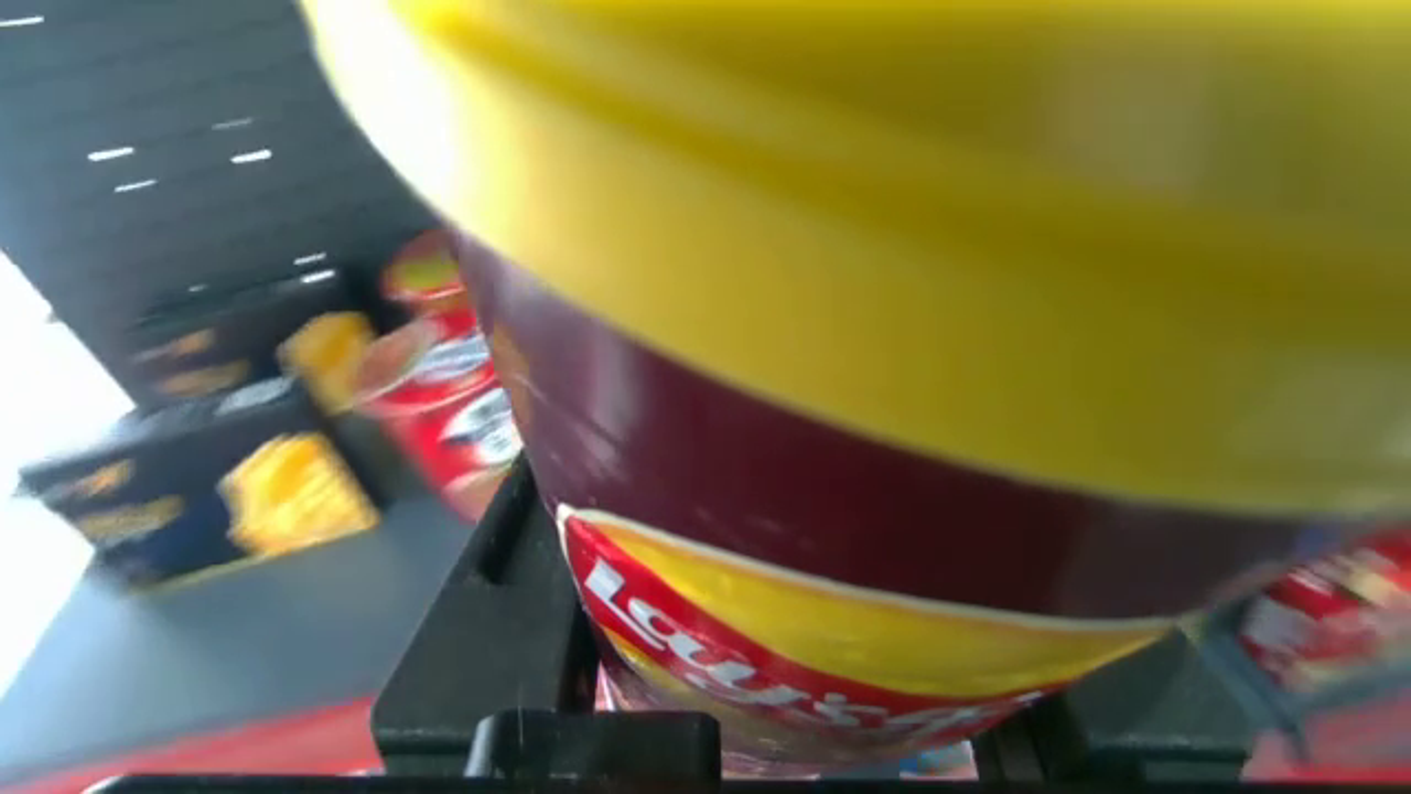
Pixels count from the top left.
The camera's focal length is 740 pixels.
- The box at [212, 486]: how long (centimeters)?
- about 14.8 cm
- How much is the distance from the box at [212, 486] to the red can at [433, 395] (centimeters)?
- about 14.9 cm
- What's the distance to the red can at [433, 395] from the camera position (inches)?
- about 14.5 in
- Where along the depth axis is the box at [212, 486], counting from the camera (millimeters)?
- about 404 mm
